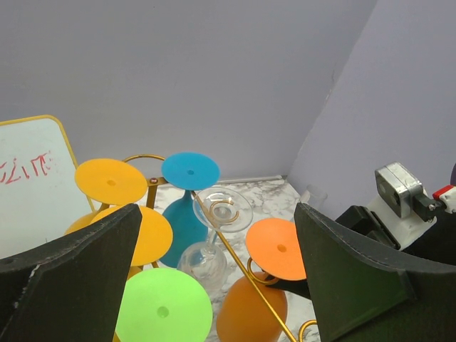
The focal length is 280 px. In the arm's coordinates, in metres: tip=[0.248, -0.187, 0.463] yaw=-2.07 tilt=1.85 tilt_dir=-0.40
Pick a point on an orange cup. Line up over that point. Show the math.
Orange cup: pixel (246, 320)
Where the gripper would land: (174, 320)
Offset right in the picture ≈ 0.084 m
Offset up in the picture ≈ 0.051 m
Picture right, in the arm's axes = (cos(yaw), sin(yaw)) = (cos(-2.07), sin(-2.07)) = (-0.479, -0.878)
Picture up, in the arm's axes = (-sin(yaw), cos(yaw)) = (0.878, -0.479)
Move = offset right · picture right + offset up · picture up = 0.084 · (-0.479, -0.878) + 0.051 · (0.878, -0.479) = (0.005, -0.098) m
Goal = tip + move = (0.248, -0.187) + (0.005, -0.098) = (0.253, -0.285) m
Length of the move = √(0.005² + (-0.098)²) = 0.098 m
Lined up already (within 0.02 m)? 0.098 ≥ 0.02, so no
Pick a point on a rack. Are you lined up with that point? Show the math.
Rack: pixel (154, 182)
Where the gripper would land: (174, 320)
Offset right in the picture ≈ -0.052 m
Offset up in the picture ≈ 0.158 m
Picture right, in the arm's axes = (cos(yaw), sin(yaw)) = (cos(-2.07), sin(-2.07)) = (-0.479, -0.878)
Picture up, in the arm's axes = (-sin(yaw), cos(yaw)) = (0.878, -0.479)
Move = offset right · picture right + offset up · picture up = -0.052 · (-0.479, -0.878) + 0.158 · (0.878, -0.479) = (0.164, -0.030) m
Goal = tip + move = (0.248, -0.187) + (0.164, -0.030) = (0.412, -0.217) m
Length of the move = √(0.164² + (-0.030)²) = 0.167 m
Lined up (within 0.02 m)? 0.167 ≥ 0.02, so no
